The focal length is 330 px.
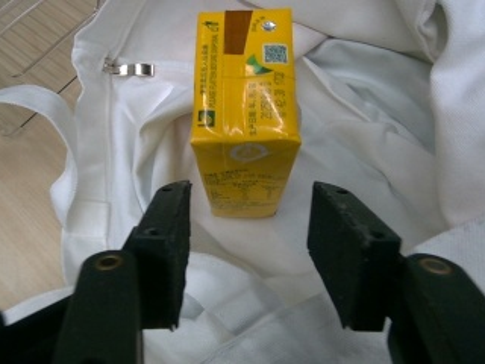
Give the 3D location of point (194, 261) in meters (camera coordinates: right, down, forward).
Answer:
(-0.023, 0.039, 0.159)

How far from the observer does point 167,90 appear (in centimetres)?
22.8

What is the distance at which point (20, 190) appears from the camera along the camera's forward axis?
0.222 meters

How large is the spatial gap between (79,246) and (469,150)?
20.8 centimetres

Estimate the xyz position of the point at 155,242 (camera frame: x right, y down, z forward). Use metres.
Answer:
(-0.019, 0.013, 0.071)

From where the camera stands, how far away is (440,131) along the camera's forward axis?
0.511ft

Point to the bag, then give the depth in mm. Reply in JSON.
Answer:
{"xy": [384, 114], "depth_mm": 236}

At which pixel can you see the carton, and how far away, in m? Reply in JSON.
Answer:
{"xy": [246, 99], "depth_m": 0.123}

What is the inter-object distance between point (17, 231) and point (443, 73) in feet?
0.862

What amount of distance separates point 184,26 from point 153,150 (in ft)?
0.341

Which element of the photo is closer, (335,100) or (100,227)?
(100,227)

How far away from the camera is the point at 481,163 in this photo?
0.148 metres

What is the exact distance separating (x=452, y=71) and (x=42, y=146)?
0.256 metres

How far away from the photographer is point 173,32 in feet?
0.784

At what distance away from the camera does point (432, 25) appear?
6.16 inches

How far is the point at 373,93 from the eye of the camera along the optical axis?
0.770ft

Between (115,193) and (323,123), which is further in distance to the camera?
(323,123)

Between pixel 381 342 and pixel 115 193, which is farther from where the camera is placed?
pixel 115 193

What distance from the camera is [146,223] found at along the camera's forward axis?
0.077 metres
